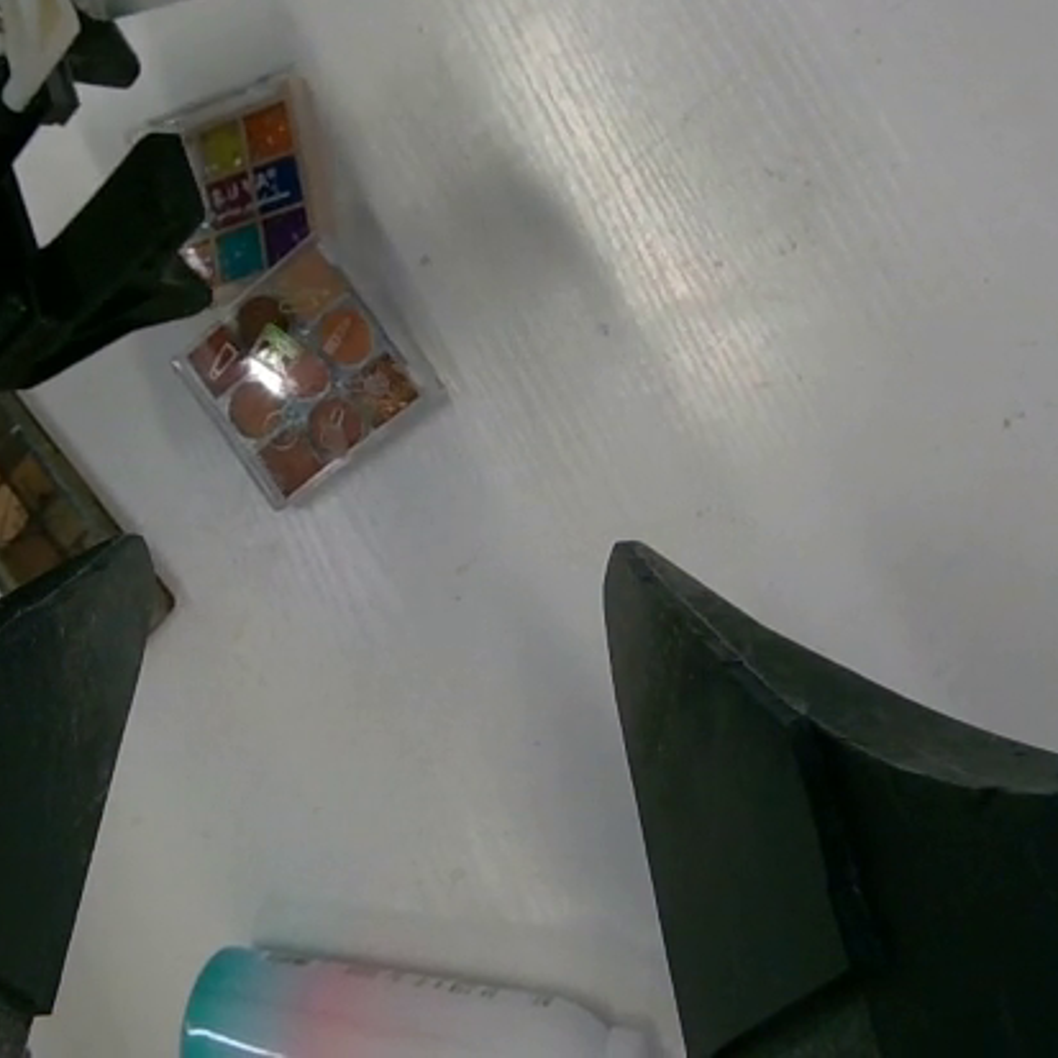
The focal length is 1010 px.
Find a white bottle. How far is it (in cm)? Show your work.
Pixel: (267, 1005)
Opposite edges: (190, 1002), (572, 1002)
Apparent size = 572 - 190 = 382 px
Actual size: about 11.7 cm
Depth = focal length * actual size / apparent size = 1010 * 11.7 / 382 = 30.9 cm
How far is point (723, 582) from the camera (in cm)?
29.5
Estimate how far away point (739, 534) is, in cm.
29.4
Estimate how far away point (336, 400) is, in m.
0.332
